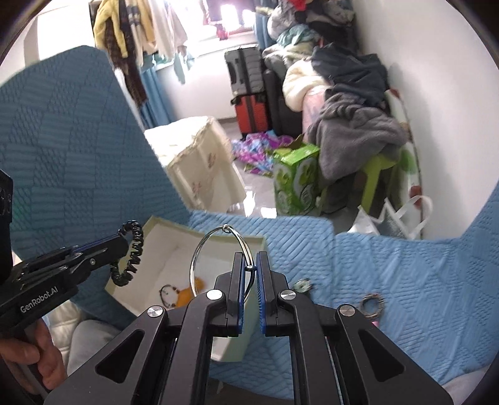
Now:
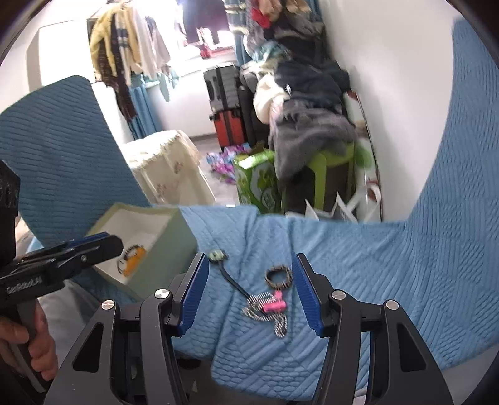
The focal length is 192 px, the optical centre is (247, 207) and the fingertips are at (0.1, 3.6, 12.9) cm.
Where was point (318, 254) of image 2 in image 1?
[398, 276]
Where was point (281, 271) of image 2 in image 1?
[371, 299]
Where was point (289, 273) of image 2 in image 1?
[380, 301]
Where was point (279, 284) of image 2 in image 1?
[374, 315]
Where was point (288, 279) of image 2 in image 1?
[378, 307]
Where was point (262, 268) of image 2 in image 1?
[353, 297]
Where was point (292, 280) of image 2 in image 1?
[382, 307]
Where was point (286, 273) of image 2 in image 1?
[377, 301]
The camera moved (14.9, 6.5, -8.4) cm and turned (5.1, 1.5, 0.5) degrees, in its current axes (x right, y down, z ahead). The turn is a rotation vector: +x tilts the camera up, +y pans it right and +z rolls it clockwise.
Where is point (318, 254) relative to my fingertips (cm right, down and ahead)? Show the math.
Match in image 1: (398, 276)
Lens distortion: too large to triangulate
Depth by eye ~ 34.7 cm
Right of the camera ~ 13.8 cm
Down from the camera ~ 9.0 cm
From the fingertips = (right, down, depth) - fingertips = (13.8, 9.0, 34.7) - (0.1, 3.6, 12.9) = (13.7, 5.4, 21.8) cm
Is that point where the fingertips would close? no
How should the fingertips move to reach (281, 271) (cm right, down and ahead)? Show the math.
Match in image 1: (371, 299)
Lens distortion: too large to triangulate
Depth by eye ~ 32.4 cm
Right of the camera ~ 6.0 cm
Down from the camera ~ 11.3 cm
From the fingertips = (right, down, depth) - fingertips = (6.0, 11.3, 32.4) - (0.1, 3.6, 12.9) = (5.9, 7.7, 19.5) cm
Is that point where the fingertips would close? no
